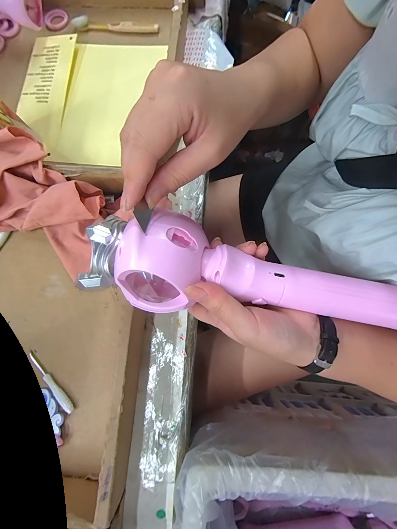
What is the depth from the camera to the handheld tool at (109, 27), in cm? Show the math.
Opposite edges: (70, 23), (159, 28)
Physical size parallel to the image plane ≈ 14.2 cm
Size in pixels = √((159 - 70)² + (28 - 23)²) = 89 px
Focal length ≈ 230 px
Depth = focal length · physical size / size in pixels = 230 · 14.2 / 89 = 36.7 cm
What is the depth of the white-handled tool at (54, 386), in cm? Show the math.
Opposite edges: (30, 351), (71, 412)
Physical size parallel to the image plane ≈ 8.6 cm
Size in pixels = √((71 - 30)² + (412 - 351)²) = 73 px
Depth = focal length · physical size / size in pixels = 230 · 8.6 / 73 = 27.1 cm
